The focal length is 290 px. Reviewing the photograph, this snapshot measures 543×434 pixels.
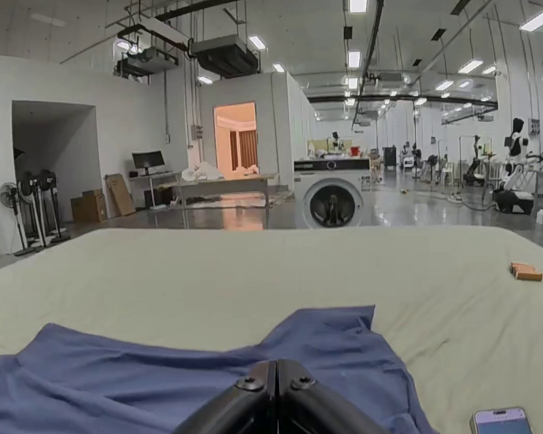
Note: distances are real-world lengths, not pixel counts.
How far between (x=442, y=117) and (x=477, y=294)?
8.741 metres

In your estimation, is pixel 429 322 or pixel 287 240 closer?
pixel 429 322

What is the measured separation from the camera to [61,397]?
29.9cm

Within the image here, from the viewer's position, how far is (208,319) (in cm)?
53.7

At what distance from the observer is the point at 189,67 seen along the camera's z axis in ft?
21.890

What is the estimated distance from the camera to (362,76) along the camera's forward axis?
7.815 m

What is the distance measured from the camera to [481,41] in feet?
19.474

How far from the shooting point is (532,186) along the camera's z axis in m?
3.916

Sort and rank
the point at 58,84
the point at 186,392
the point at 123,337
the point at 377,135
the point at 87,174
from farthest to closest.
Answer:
the point at 377,135 > the point at 87,174 > the point at 58,84 > the point at 123,337 > the point at 186,392

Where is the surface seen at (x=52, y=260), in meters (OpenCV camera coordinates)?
(-0.873, 0.157, 0.950)

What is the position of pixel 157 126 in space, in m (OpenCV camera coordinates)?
(-2.896, -2.324, 6.926)

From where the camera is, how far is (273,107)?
23.080 ft

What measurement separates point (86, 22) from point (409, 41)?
9.764 metres

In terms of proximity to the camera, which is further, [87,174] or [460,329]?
[87,174]

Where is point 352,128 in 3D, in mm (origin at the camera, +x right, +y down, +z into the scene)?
(2371, -2624, 8184)

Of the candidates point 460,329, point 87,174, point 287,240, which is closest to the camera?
point 460,329

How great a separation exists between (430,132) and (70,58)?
1087.2cm

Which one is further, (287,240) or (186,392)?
(287,240)

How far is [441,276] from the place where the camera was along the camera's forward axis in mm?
623

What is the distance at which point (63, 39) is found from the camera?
20.253 ft

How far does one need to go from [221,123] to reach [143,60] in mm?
2727

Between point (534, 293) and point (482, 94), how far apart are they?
9611 millimetres

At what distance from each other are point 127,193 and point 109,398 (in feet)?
20.485
